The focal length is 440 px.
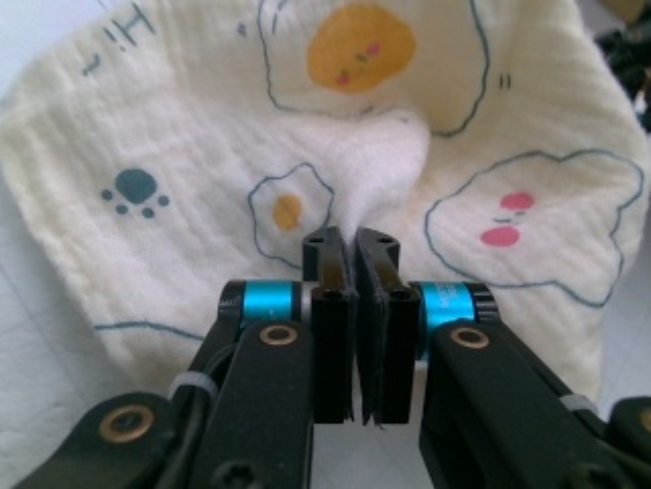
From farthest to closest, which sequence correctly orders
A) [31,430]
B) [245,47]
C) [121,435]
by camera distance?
[245,47] > [31,430] > [121,435]

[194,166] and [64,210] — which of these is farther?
[194,166]

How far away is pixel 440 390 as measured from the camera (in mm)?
68

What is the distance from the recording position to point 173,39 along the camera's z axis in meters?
0.120

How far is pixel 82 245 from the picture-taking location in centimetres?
10.7

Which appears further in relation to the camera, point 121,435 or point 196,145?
point 196,145

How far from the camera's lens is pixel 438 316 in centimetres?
7.4

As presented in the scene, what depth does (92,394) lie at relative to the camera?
0.112 metres

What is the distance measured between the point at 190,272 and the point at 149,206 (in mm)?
22

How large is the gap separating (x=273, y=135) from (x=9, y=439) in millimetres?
107

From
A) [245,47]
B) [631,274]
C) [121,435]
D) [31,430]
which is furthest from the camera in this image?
[631,274]

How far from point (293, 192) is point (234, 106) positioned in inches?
1.42

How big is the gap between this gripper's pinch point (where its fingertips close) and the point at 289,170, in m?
0.037

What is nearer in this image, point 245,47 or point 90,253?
point 90,253

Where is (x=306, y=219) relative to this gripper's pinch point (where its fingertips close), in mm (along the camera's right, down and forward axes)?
(-9, -15, 10)

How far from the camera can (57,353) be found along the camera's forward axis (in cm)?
11.4

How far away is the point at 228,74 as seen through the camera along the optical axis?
0.432ft

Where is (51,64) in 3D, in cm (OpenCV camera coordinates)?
(-7.3, -4.8, 11.3)

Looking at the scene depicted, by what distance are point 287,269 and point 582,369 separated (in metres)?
0.075

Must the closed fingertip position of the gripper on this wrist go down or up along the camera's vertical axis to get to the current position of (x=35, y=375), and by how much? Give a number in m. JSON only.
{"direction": "down", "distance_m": 0.026}

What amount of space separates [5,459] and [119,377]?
0.032 meters

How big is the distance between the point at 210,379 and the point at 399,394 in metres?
0.032

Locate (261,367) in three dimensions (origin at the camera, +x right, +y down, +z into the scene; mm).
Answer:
(-9, 17, 61)

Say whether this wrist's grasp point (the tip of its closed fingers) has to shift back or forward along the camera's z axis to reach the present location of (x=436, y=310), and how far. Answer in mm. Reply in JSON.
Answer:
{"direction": "back", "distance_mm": 40}

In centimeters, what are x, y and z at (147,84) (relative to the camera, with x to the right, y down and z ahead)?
(-4.9, -4.4, 12.0)

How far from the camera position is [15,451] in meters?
0.100

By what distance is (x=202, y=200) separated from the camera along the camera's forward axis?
12.8cm
